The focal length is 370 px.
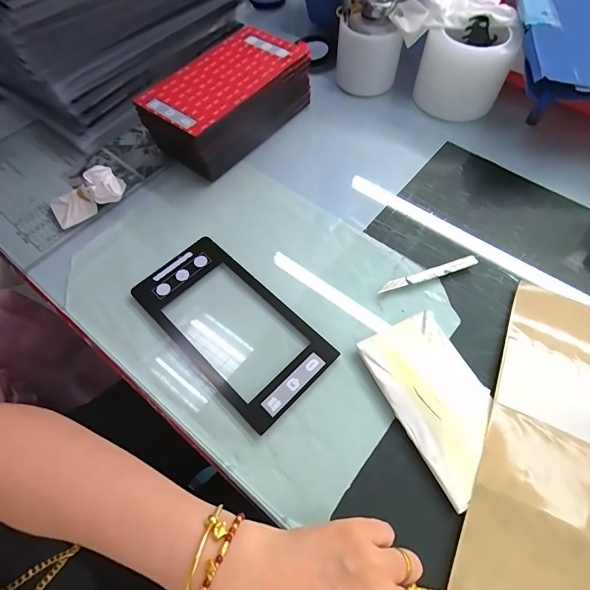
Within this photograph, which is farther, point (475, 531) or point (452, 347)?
point (452, 347)

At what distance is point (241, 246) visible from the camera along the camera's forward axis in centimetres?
43.5

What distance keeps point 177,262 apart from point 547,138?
0.552 m

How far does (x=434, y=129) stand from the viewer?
22.98 inches

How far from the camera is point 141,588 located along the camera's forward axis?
1.203 ft

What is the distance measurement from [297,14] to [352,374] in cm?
81.5

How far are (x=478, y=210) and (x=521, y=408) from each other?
0.772 feet

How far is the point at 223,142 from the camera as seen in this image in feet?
1.393

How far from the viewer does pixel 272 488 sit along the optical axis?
297 millimetres

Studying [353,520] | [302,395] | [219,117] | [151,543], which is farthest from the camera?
[219,117]

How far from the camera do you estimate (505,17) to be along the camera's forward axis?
0.474 metres

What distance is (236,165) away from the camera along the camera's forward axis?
1.551 ft

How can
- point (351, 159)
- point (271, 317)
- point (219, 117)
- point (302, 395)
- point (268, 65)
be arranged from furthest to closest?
point (351, 159), point (268, 65), point (219, 117), point (271, 317), point (302, 395)

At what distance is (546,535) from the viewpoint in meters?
0.267

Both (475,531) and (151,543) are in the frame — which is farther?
(475,531)

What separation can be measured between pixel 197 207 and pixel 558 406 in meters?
0.421

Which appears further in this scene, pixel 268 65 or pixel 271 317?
pixel 268 65

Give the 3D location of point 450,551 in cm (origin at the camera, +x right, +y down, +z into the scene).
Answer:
(11.2, 18.5, 26.8)

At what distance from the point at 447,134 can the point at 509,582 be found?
564 millimetres

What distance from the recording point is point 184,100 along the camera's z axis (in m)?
0.424

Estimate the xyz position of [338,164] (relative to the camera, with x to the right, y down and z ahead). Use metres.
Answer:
(0.070, -0.214, 0.605)

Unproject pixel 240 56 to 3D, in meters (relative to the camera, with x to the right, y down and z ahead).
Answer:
(-0.069, -0.302, 0.471)

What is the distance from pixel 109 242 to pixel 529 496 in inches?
18.06
